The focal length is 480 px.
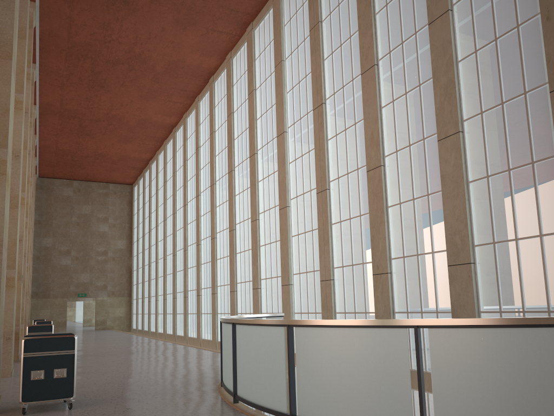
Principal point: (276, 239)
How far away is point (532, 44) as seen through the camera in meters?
11.0

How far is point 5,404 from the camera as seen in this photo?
1075cm

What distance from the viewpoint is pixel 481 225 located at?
12142 millimetres

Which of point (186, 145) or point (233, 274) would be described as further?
point (186, 145)

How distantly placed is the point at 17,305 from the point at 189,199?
655 inches

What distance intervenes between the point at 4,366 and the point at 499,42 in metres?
17.3

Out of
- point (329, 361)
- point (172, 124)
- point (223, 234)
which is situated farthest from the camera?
point (172, 124)

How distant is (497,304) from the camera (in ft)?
38.2

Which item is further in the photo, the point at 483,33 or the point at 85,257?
the point at 85,257

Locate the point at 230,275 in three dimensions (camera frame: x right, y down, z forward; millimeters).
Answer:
(-2660, 2099, 27526)

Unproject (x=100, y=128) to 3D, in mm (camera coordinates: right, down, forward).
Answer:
(-14855, -9334, 40385)

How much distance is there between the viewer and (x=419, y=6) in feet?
47.5

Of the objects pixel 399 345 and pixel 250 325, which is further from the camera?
pixel 250 325

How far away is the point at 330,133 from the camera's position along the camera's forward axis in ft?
61.5

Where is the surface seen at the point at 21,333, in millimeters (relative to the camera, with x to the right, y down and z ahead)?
(-14603, 5393, 27349)

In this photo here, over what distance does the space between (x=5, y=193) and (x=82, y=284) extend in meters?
47.6

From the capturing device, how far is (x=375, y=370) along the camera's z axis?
265 inches

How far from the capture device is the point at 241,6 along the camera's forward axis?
80.9 ft

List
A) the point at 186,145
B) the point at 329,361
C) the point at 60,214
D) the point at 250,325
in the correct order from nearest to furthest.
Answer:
the point at 329,361, the point at 250,325, the point at 186,145, the point at 60,214

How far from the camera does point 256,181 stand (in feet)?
81.2

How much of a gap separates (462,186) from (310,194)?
8.10 m

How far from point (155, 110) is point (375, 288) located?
2749 cm

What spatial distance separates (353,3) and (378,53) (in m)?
2.87
